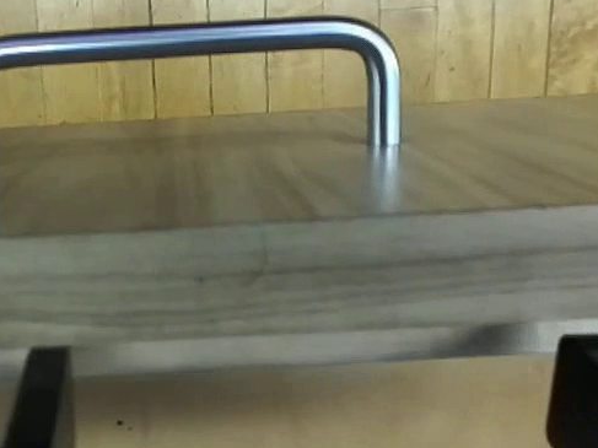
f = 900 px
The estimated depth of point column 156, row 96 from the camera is 93.3 cm.
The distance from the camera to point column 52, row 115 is 91.9 cm.
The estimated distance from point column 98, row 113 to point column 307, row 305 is 80.9 cm.
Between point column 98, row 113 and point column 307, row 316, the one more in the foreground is point column 307, row 316.
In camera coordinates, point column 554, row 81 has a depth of 99.8 cm.
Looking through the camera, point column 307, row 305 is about 15.7 cm away.
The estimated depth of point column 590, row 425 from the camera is 15.2 cm.
